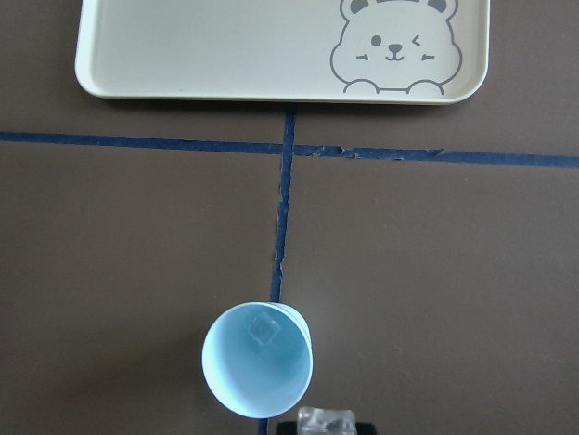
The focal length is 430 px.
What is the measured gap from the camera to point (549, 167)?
13.84 inches

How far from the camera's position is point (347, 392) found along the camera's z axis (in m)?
0.36

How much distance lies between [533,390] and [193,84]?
394 millimetres

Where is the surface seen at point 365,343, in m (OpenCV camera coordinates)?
(0.064, 0.107, 0.363)

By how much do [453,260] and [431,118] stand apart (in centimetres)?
12.3

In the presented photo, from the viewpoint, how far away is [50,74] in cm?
43.4

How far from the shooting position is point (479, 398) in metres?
0.35

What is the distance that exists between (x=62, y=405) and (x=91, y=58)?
335 millimetres

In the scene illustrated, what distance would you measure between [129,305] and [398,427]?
10.22 inches

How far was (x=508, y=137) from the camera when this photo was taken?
0.36 metres

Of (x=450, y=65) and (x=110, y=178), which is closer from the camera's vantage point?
(x=450, y=65)

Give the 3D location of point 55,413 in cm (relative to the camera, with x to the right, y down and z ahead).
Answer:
(-22.0, 18.4, 40.2)

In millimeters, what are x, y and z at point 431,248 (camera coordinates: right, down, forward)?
(119, 26, 361)

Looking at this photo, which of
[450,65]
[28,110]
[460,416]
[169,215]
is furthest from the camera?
[28,110]

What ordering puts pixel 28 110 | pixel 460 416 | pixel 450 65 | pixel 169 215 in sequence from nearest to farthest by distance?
pixel 460 416 < pixel 450 65 < pixel 169 215 < pixel 28 110

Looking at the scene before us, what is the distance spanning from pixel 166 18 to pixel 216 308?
282mm

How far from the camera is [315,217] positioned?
0.38m

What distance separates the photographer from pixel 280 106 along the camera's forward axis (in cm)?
39.2

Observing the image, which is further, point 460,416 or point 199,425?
point 199,425

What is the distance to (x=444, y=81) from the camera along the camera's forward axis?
0.37 metres

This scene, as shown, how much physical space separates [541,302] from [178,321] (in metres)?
0.31

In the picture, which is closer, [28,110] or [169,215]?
[169,215]

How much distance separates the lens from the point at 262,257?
1.258 ft
